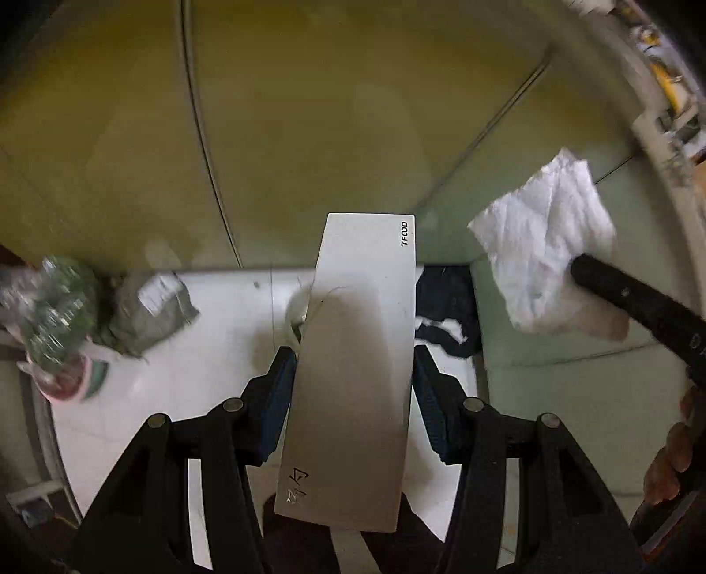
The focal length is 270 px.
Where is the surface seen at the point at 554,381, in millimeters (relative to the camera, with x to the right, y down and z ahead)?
(443, 206, 447)

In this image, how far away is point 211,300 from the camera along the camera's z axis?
62.5cm

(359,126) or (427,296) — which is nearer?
(359,126)

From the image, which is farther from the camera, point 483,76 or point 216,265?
point 216,265

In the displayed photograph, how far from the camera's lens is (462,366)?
74.8cm

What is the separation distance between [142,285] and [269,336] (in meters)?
0.349

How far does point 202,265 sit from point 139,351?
0.279m

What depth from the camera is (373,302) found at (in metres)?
0.122

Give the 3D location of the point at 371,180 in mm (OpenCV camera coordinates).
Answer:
(25, -140, 340)

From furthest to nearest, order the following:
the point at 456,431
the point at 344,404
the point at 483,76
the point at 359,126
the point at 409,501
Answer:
the point at 409,501
the point at 359,126
the point at 483,76
the point at 344,404
the point at 456,431

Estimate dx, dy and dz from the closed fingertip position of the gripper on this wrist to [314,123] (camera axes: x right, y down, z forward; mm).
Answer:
(-37, -196, 102)

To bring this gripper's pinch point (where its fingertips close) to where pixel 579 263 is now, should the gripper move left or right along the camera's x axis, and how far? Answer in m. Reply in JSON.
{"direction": "right", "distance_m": 0.129}

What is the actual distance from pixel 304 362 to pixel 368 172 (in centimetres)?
28.1

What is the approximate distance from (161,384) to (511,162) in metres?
0.839

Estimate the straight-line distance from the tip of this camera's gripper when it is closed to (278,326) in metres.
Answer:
0.559

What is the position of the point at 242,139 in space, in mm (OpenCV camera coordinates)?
(-114, -153, 235)

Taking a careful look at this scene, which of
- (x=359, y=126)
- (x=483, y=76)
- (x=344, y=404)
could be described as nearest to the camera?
(x=344, y=404)

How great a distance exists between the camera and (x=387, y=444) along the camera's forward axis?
88 mm

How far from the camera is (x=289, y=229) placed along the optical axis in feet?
1.492

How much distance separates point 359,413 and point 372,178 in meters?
0.308

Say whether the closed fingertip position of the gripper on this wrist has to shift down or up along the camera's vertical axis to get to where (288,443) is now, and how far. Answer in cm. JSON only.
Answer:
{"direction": "down", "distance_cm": 2.5}

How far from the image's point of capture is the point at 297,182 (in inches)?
12.91

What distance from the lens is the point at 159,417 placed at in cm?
6.1

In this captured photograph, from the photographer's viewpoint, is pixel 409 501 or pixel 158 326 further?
pixel 409 501

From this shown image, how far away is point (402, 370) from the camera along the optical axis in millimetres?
104

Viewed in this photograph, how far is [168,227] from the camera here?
371 mm

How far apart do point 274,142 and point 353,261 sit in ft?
0.653
